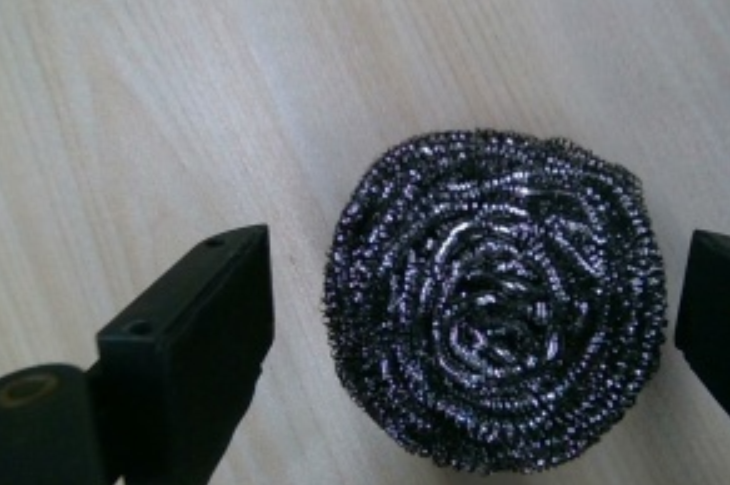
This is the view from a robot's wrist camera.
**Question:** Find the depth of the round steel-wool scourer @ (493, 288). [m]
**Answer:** 0.082

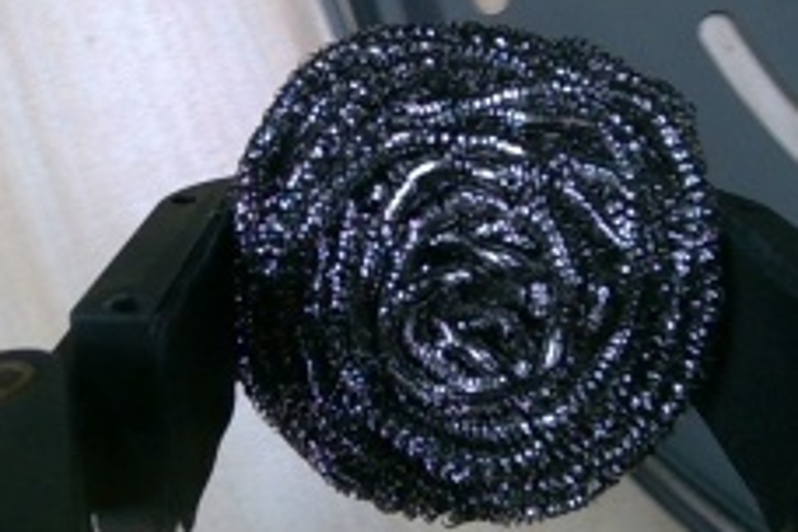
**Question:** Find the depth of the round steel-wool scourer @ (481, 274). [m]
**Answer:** 0.065

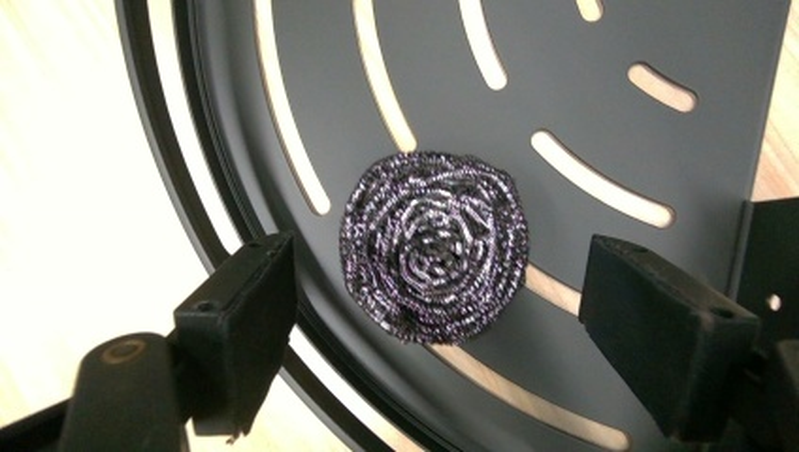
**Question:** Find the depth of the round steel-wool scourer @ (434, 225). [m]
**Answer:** 0.115

